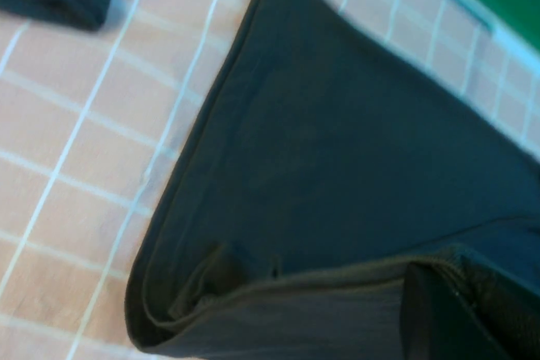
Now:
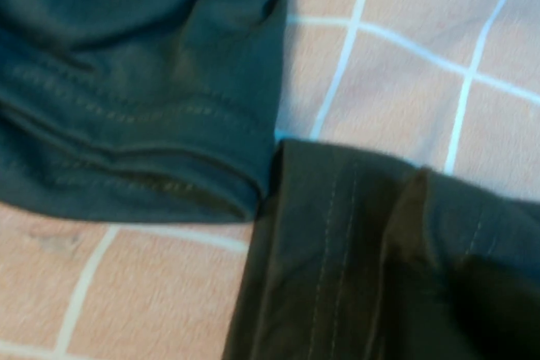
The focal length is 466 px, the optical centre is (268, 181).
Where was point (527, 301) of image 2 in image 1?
on the gripper
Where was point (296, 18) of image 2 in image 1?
out of view
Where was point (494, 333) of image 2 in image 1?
on the gripper
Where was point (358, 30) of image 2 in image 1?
out of view
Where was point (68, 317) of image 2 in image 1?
[2, 68]
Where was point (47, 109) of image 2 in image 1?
out of view
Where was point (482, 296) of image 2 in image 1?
on the gripper
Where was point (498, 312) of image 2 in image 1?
on the gripper
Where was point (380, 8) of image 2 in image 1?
out of view
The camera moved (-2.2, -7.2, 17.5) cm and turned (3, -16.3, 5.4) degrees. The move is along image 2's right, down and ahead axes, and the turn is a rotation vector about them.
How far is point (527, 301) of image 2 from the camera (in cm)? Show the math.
Same point in image 1: it moves with the camera, so can't triangulate
Estimated depth ≈ 9.6 cm
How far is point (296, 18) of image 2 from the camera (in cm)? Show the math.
Same point in image 1: out of view, so can't triangulate
Estimated depth ≈ 14.0 cm
